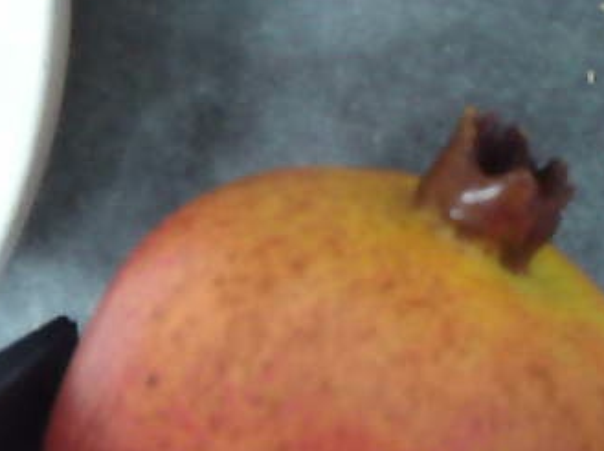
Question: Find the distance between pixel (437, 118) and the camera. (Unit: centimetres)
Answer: 13.4 centimetres

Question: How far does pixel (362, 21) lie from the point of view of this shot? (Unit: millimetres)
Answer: 133 millimetres

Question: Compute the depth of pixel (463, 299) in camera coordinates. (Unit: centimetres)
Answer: 8.3 centimetres

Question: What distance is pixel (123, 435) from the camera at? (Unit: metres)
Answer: 0.083 metres

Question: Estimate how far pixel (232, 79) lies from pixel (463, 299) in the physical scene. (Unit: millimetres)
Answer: 73 millimetres

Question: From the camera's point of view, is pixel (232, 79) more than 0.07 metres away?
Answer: Yes

